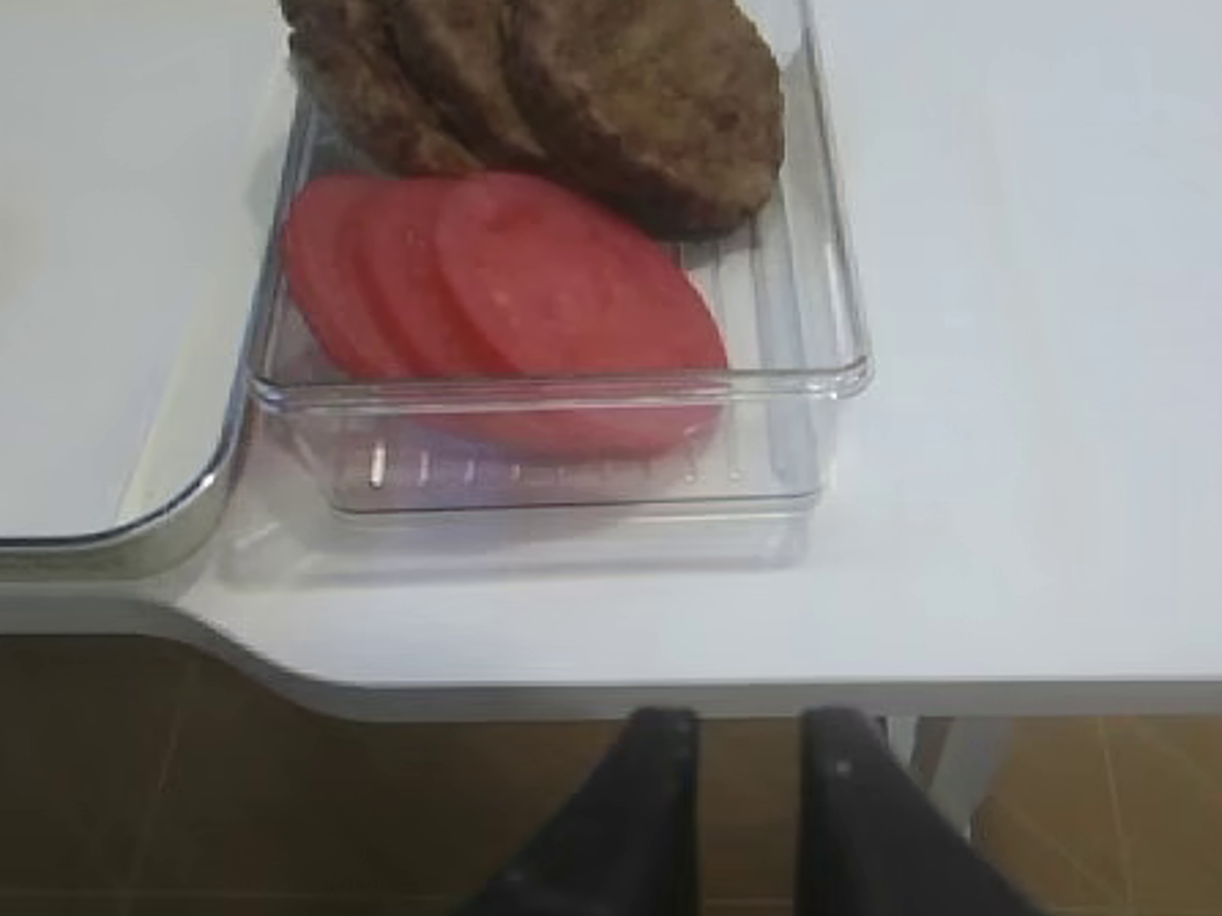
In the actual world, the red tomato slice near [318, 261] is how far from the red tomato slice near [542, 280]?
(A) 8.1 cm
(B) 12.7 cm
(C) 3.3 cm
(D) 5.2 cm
D
